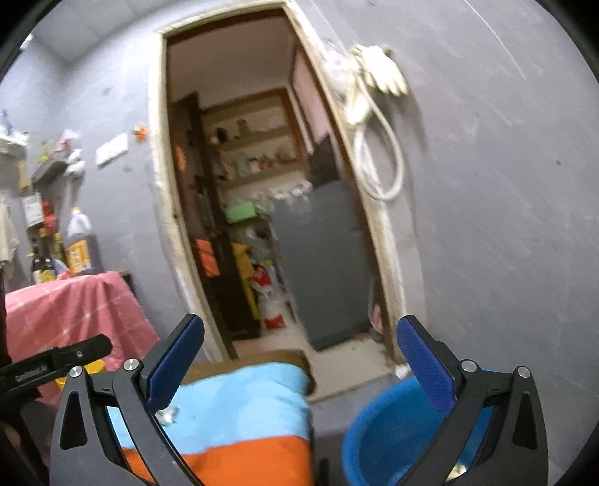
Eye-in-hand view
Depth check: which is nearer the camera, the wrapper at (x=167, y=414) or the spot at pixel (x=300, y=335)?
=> The wrapper at (x=167, y=414)
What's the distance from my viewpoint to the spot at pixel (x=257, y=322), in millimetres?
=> 1662 mm
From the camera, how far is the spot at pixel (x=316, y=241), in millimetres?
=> 1154 mm
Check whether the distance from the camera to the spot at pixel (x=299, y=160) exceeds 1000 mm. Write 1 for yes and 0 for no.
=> 1
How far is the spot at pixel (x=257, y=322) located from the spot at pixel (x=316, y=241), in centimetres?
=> 87.4 cm
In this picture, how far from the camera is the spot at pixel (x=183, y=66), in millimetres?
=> 1210 mm
